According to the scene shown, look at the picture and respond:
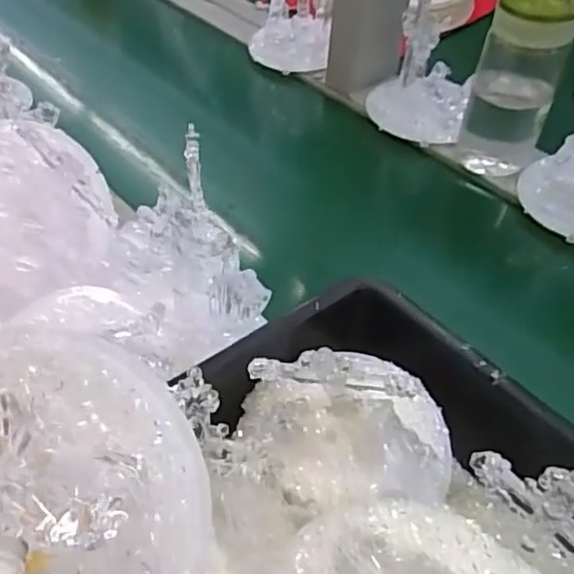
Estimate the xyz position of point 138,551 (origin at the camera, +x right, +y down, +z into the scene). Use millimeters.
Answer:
(-51, 90, 203)

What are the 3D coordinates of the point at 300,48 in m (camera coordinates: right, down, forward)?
(0.011, -0.285, 0.853)

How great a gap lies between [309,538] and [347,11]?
75.3cm

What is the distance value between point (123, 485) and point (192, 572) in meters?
0.038

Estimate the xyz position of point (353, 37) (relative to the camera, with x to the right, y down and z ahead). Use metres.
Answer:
(0.076, -0.301, 0.873)

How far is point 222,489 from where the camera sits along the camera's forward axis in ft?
1.290

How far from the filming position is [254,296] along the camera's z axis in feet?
1.514

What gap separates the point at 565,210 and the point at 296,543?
46.0 cm

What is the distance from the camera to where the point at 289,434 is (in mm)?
384

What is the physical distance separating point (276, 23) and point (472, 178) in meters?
0.347

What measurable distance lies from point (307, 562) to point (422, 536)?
2.21 inches

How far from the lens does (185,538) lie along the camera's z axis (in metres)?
0.205

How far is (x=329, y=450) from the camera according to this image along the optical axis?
14.84 inches

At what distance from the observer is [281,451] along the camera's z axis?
1.243ft

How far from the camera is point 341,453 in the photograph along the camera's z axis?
0.375m

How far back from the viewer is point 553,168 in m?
0.673

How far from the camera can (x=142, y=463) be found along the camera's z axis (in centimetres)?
20.8

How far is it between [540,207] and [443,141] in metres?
0.130
